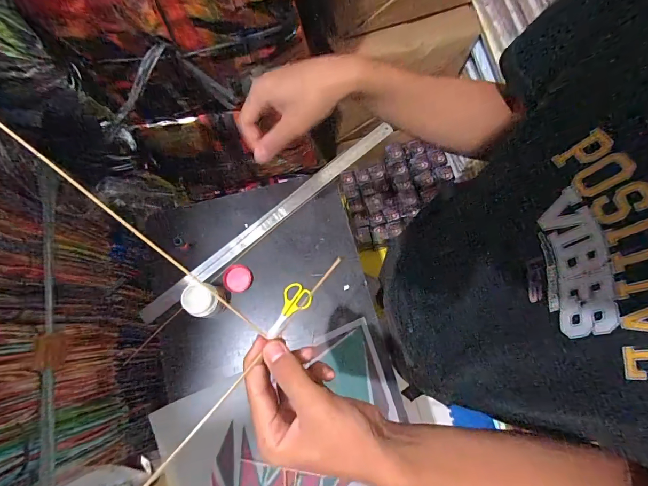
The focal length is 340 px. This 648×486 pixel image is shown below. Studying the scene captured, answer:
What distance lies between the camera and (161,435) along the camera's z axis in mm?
570

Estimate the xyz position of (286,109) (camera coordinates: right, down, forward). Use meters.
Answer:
(-0.039, -0.137, 0.348)

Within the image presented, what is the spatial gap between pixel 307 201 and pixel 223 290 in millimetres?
240

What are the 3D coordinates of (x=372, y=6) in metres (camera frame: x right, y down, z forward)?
(0.109, -0.529, 0.756)

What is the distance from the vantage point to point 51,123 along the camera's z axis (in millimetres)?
704

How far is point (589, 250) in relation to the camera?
0.201 metres

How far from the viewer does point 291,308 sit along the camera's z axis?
636 mm

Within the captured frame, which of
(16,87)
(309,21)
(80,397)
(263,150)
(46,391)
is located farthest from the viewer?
(309,21)

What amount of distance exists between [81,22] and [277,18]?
26.9 centimetres

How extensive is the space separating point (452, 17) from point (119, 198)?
2.998ft

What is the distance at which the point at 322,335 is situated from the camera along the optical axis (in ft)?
2.062

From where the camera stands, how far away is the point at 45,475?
44.9cm

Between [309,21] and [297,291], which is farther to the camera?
[309,21]

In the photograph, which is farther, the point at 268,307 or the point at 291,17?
the point at 268,307

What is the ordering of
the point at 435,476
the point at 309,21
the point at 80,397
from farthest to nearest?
the point at 309,21
the point at 80,397
the point at 435,476

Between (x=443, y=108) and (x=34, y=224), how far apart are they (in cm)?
62.7

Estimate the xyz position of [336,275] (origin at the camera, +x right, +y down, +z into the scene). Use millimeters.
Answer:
(24, 64, 655)

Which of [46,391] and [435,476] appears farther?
[46,391]

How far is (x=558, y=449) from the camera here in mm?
291

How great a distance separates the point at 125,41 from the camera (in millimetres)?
495

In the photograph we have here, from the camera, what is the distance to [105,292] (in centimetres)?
65.5

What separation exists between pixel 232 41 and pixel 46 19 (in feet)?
0.795

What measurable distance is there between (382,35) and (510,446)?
891 millimetres
